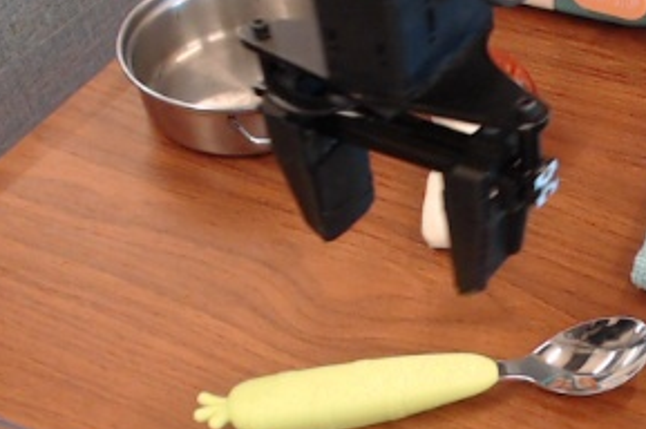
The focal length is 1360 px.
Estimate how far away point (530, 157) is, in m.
0.370
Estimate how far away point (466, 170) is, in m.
0.369
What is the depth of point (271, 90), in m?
0.404
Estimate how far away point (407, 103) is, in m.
0.371
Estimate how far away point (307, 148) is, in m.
0.406
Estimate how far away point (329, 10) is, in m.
0.364
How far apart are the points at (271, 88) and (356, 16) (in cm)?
5.6
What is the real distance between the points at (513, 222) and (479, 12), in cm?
6.3
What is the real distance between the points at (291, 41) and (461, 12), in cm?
5.3
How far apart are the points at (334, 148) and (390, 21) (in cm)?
7.6
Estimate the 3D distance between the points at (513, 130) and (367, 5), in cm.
5.2
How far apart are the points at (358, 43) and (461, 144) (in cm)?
4.0
